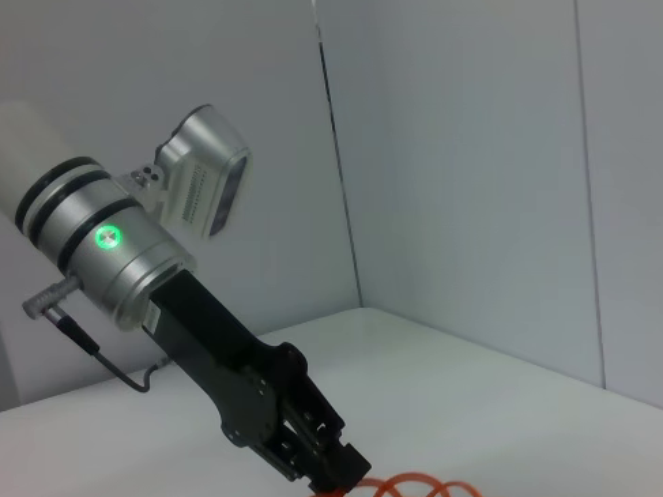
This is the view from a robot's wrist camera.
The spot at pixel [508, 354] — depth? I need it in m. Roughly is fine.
0.78 m or so.

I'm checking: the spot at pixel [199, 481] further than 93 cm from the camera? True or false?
false

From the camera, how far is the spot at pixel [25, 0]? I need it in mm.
847 mm.

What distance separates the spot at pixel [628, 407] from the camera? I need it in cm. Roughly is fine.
Depth: 63 cm.

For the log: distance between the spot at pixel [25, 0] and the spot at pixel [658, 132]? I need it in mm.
My estimate is 623 mm.

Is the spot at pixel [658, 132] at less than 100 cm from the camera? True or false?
true

